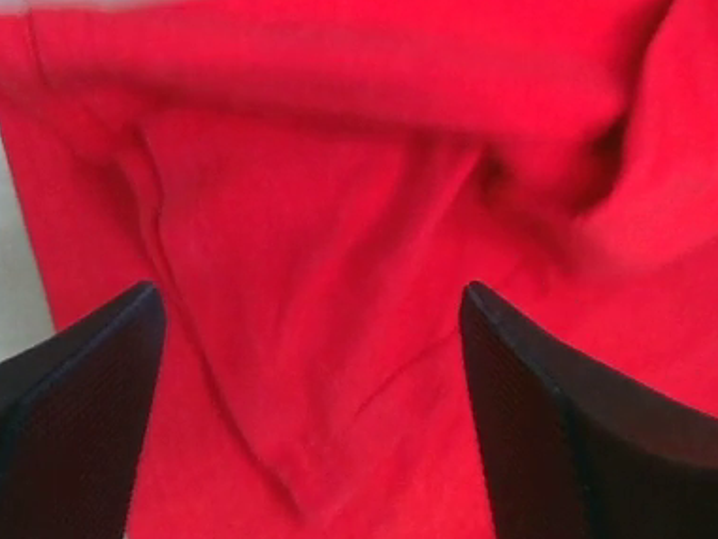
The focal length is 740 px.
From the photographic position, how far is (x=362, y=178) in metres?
0.242

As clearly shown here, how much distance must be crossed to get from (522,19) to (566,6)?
1.8 centimetres

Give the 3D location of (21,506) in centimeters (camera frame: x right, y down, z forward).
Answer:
(-3.9, 2.7, 8.7)

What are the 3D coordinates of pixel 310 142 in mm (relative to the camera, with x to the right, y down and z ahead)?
(-16, -41, 233)

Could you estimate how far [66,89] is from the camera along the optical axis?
206mm

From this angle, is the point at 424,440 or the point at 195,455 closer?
the point at 195,455

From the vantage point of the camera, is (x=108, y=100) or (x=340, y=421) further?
(x=340, y=421)

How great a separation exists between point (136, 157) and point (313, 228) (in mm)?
60

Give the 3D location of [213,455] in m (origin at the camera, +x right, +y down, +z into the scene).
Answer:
(-0.047, 0.060, 0.245)

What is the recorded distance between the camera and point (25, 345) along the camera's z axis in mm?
218

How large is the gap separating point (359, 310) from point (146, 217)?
76mm

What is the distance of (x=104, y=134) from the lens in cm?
21.3

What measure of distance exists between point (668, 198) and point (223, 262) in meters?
0.150

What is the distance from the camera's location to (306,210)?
23.8cm

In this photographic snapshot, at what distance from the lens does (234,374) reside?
24.0cm

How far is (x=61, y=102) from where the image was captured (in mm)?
207

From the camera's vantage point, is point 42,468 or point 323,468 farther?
point 323,468

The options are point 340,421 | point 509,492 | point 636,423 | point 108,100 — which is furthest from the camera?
point 340,421

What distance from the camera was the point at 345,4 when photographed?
228 mm

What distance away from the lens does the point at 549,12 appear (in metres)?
0.249

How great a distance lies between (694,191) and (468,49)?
9.4 centimetres

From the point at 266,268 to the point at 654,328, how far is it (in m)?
0.159

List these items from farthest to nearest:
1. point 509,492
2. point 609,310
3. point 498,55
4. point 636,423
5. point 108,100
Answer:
1. point 609,310
2. point 498,55
3. point 108,100
4. point 509,492
5. point 636,423
